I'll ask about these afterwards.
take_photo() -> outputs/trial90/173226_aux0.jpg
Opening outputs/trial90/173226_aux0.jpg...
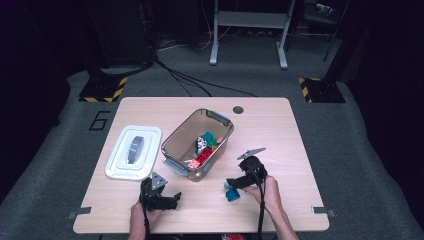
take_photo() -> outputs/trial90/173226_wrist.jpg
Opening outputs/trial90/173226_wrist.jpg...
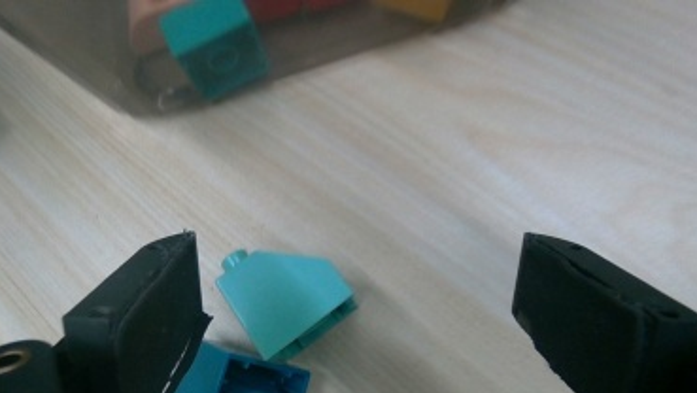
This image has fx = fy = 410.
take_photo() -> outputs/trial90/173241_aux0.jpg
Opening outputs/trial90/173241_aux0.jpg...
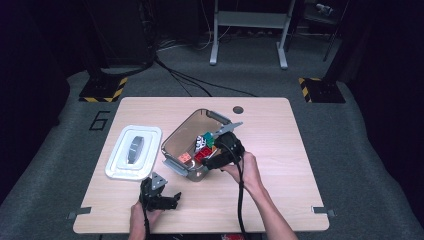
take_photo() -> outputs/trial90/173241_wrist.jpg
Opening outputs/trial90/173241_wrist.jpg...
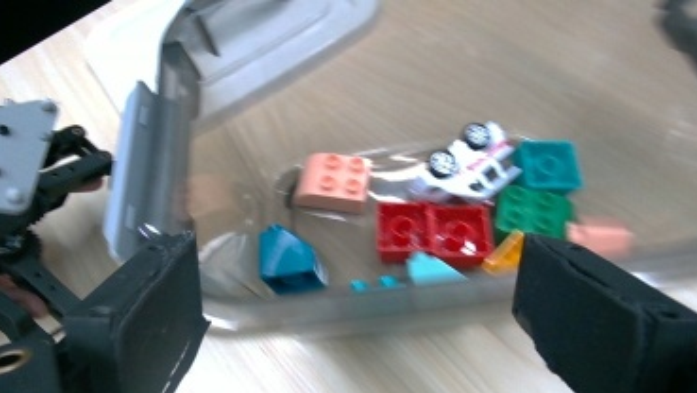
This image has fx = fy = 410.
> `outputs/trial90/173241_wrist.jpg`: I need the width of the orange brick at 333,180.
1.8 inches
